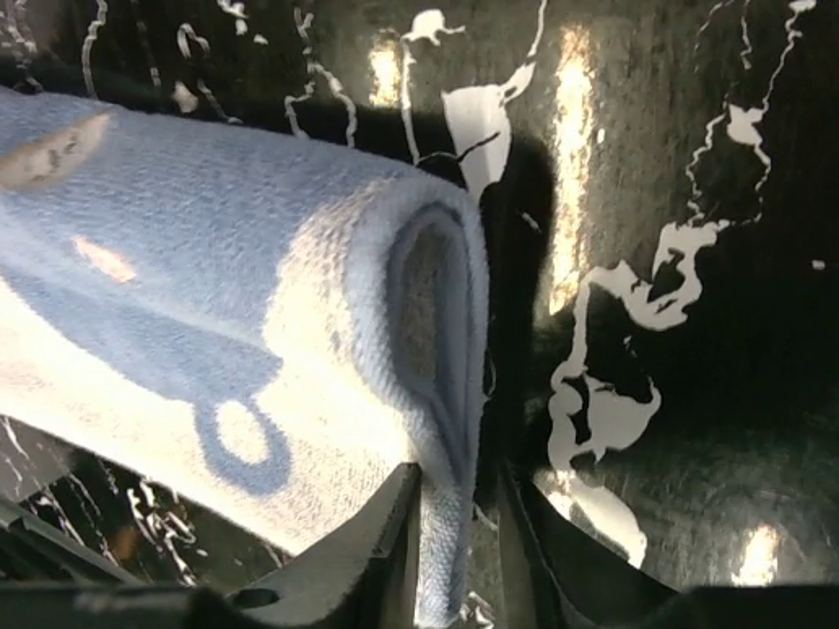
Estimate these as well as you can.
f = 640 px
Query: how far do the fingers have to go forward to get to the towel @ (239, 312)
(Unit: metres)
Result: About 0.010 metres
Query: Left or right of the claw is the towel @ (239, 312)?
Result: Left
